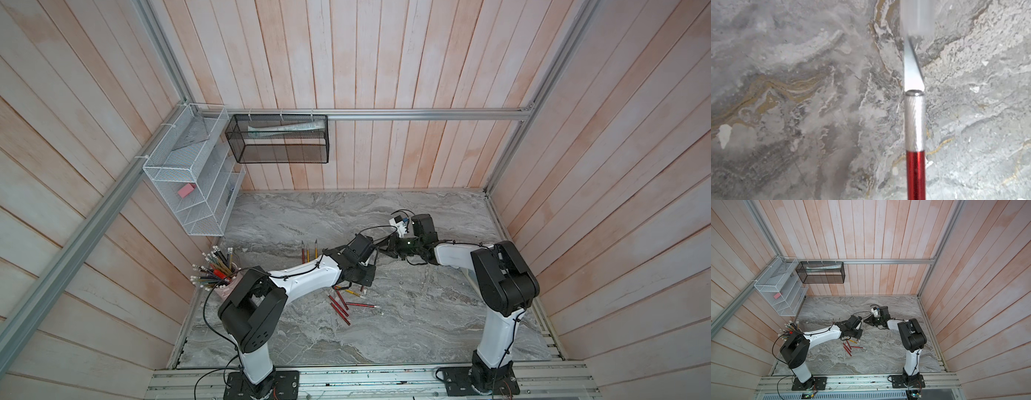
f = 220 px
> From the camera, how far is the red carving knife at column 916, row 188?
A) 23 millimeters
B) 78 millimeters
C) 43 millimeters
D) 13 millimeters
B) 78 millimeters
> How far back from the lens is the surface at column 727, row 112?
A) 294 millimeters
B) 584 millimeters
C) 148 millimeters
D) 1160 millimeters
C) 148 millimeters
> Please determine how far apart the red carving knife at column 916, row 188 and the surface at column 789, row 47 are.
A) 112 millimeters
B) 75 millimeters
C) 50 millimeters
A) 112 millimeters
